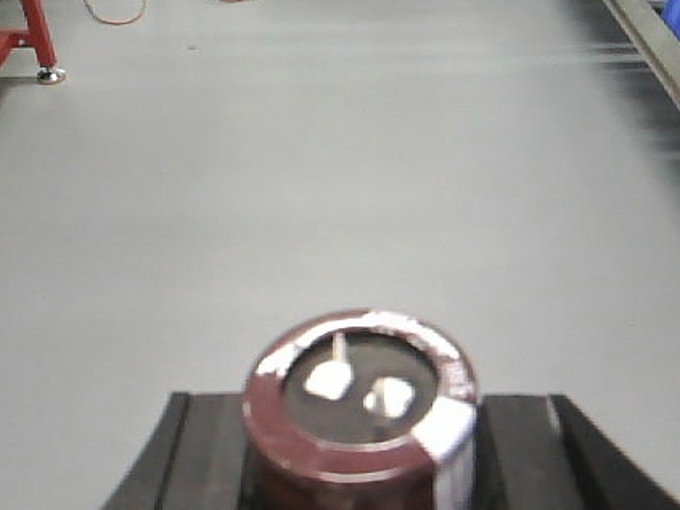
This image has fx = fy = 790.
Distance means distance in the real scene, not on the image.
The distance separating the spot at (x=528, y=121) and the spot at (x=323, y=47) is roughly 0.78 m.
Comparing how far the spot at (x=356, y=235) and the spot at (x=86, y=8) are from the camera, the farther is the spot at (x=86, y=8).
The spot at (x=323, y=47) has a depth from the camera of 2.62 m.
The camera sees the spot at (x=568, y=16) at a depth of 2.84 m.
